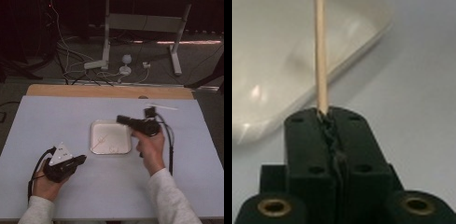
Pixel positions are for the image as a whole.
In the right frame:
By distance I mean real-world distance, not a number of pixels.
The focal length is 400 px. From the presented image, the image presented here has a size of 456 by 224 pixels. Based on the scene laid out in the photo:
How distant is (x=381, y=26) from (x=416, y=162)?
0.099m

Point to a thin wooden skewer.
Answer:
[318,10]

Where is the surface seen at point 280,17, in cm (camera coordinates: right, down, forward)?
(-4.3, -6.3, 26.9)

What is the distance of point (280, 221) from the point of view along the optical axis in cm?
6.7

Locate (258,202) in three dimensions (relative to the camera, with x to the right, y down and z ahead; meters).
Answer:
(-0.016, 0.016, 0.071)

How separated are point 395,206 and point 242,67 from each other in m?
0.178

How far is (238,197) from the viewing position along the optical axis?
0.178m

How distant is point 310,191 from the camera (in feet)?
0.251

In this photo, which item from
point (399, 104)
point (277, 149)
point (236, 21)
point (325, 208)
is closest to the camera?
point (325, 208)

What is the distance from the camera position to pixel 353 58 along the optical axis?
0.236m

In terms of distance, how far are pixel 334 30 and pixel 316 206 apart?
0.665ft

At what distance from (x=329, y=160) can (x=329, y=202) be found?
1.0 cm

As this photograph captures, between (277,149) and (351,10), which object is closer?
(277,149)

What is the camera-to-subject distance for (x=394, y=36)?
0.900ft

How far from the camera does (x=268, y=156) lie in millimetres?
195

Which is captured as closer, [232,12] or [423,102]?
[423,102]

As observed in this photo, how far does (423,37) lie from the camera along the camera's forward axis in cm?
27.7

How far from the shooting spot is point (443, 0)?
0.311 meters
